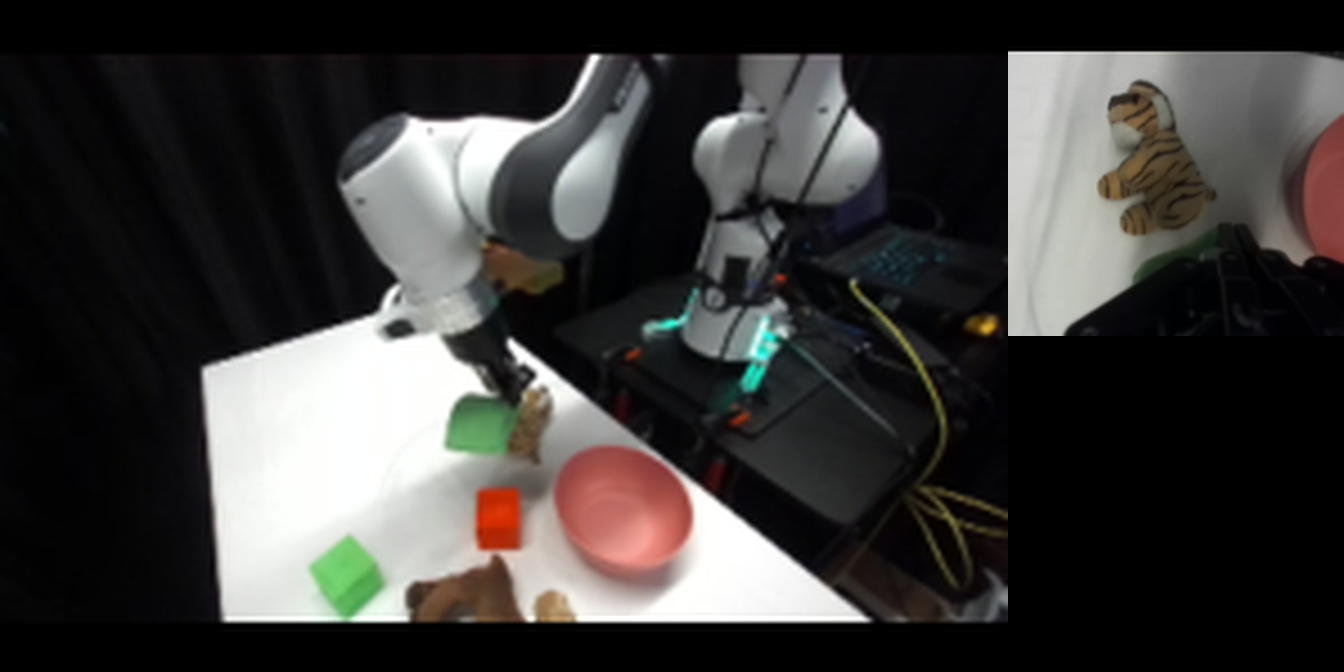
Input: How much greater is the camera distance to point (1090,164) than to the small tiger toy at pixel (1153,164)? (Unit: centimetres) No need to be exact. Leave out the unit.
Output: 6
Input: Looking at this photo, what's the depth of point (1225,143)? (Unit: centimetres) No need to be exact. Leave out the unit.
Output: 30
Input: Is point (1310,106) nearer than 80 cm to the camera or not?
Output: yes
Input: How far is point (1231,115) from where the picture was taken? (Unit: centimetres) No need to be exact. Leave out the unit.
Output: 31
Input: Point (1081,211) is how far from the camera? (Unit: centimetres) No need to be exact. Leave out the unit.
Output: 29
